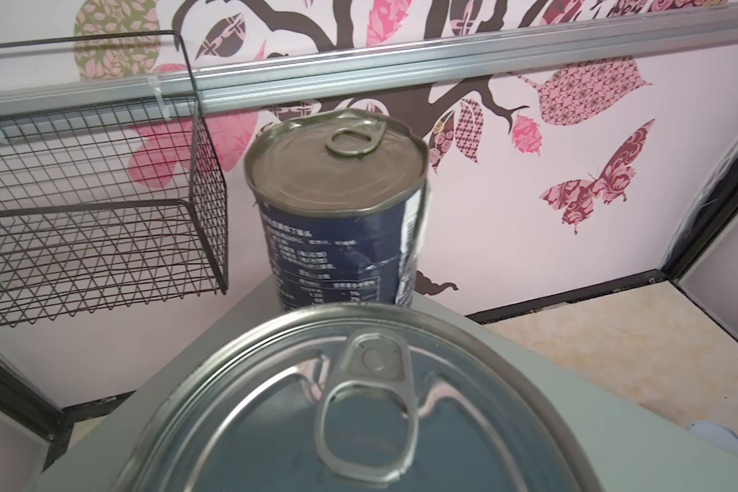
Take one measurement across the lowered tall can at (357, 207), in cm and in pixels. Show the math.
Real size ≈ 6.4 cm
Edge pixels: (261, 212), (428, 205)
Apparent size = √((428 − 261)² + (212 − 205)²) = 167 px
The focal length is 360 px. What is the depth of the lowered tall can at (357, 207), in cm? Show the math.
Distance from the camera = focal length × real size / apparent size = 360 × 6.4 / 167 = 13.8 cm
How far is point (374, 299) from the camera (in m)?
0.154
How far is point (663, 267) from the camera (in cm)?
76.2
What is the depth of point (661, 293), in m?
0.692
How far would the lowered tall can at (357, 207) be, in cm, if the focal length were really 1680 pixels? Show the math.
Distance from the camera = focal length × real size / apparent size = 1680 × 6.4 / 167 = 64.4 cm
